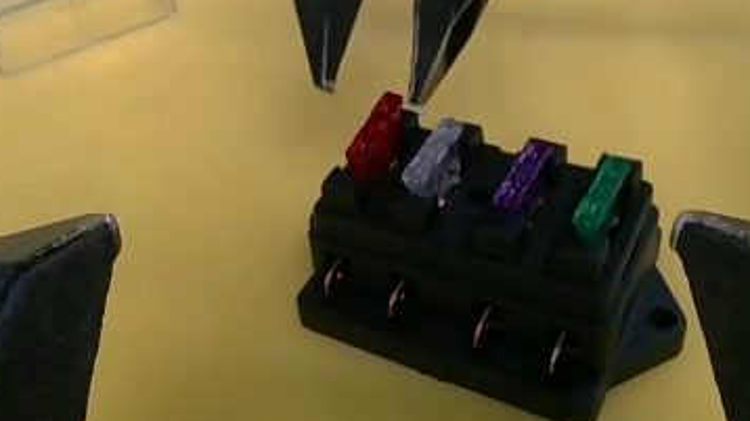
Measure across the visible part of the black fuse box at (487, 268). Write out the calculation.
Physical span ≈ 7.5 cm
Edges: (310, 229), (678, 311)
Apparent span = √((678 - 310)² + (311 - 229)²) = 377 px
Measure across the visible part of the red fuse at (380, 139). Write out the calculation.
Physical span ≈ 1.7 cm
Edges: (358, 174), (401, 106)
Apparent span = √((401 - 358)² + (174 - 106)²) = 80 px
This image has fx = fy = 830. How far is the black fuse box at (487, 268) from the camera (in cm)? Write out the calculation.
Depth = focal length · physical span / apparent span = 830 · 7.5 / 377 = 16.5 cm
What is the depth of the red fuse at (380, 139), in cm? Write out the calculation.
Depth = focal length · physical span / apparent span = 830 · 1.7 / 80 = 17.6 cm
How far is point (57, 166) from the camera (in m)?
0.237
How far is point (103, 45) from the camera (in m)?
0.288
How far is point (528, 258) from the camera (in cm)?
15.1
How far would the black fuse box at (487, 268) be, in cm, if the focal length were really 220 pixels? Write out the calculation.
Depth = focal length · physical span / apparent span = 220 · 7.5 / 377 = 4.4 cm
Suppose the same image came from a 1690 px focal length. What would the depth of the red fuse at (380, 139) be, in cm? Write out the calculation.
Depth = focal length · physical span / apparent span = 1690 · 1.7 / 80 = 35.9 cm
